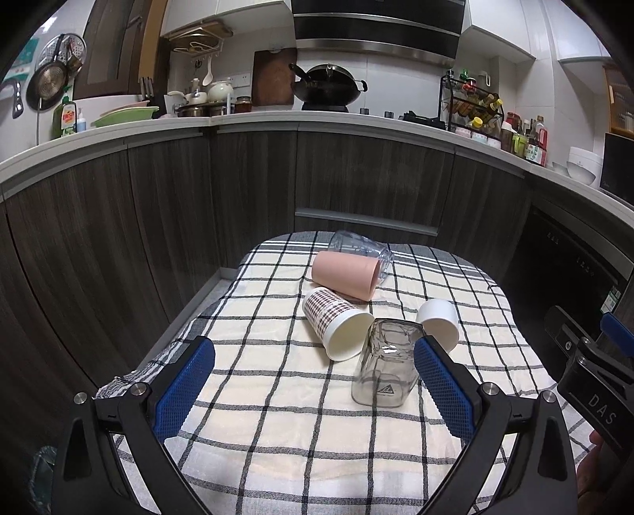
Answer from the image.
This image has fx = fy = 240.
### Tell me how far into the scene the spot at <218, 228> sits, measured from the camera.
[a] 3788 millimetres [b] 2008 millimetres [c] 1064 millimetres [d] 564 millimetres
[c]

### Depth-wise, which is further back, the spot at <288, 410> or the spot at <337, 333>?
[a] the spot at <288, 410> [b] the spot at <337, 333>
[b]

### How much farther from the camera is the spot at <480, 245> than the spot at <360, 344>?
[a] 396 millimetres [b] 560 millimetres
[b]

### Give me the direct distance from the spot at <312, 411> to the spot at <218, 228>.
[a] 2286 millimetres [b] 1515 millimetres [c] 665 millimetres [d] 1004 millimetres
[d]

### Tell me how far into the scene the spot at <312, 411> sits, measured from the camera.
[a] 234 millimetres [b] 132 millimetres
[a]

